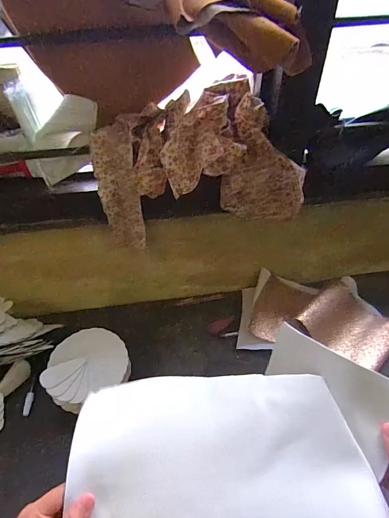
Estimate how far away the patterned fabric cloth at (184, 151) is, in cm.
52.8
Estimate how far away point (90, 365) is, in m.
0.515
